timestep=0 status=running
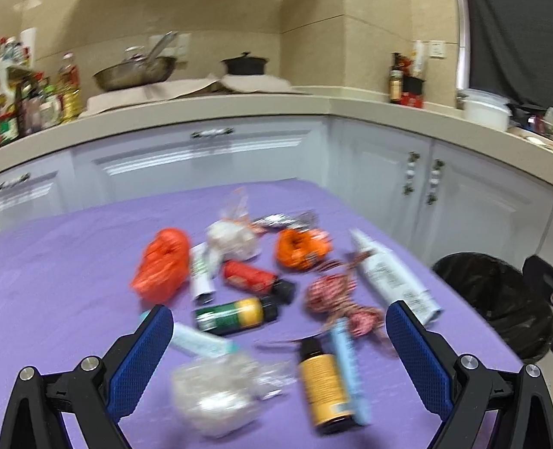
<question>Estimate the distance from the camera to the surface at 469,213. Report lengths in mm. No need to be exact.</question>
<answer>about 498 mm</answer>
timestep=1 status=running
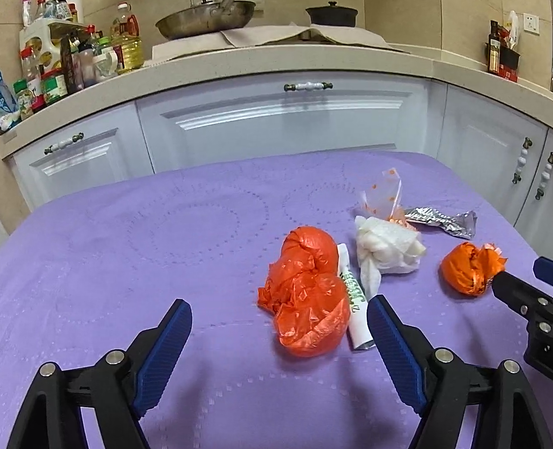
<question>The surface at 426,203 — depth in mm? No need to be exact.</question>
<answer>about 273 mm</answer>
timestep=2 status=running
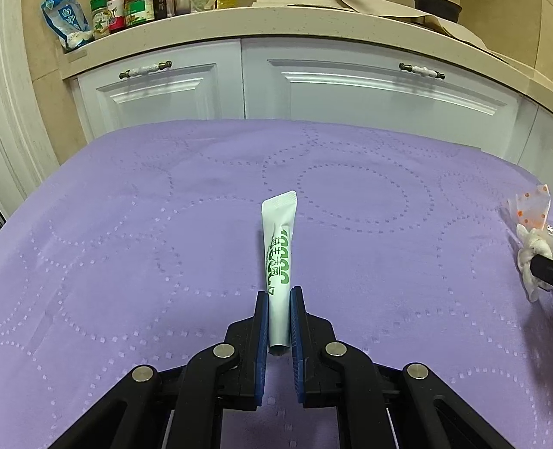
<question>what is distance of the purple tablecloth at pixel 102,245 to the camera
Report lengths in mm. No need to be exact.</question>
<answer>about 179 mm</answer>
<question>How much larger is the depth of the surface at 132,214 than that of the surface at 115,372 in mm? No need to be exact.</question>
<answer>about 95 mm</answer>
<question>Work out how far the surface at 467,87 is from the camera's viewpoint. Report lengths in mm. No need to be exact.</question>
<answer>about 469 mm</answer>
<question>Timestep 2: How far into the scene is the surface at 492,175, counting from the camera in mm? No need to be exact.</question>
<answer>about 262 mm</answer>
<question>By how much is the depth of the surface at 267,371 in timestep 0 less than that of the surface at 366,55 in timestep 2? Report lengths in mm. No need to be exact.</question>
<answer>280 mm</answer>
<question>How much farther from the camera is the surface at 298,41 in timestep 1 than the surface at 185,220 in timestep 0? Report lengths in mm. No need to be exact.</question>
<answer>162 mm</answer>
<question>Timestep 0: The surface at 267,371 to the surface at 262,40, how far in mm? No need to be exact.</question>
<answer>about 1412 mm</answer>
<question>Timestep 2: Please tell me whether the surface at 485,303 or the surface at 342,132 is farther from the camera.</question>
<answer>the surface at 342,132</answer>
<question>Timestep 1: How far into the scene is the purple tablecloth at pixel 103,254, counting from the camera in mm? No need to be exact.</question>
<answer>about 242 mm</answer>
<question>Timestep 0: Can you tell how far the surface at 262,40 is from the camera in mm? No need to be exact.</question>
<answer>about 1114 mm</answer>
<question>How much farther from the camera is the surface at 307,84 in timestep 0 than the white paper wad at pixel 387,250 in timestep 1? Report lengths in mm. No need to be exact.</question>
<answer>890 mm</answer>
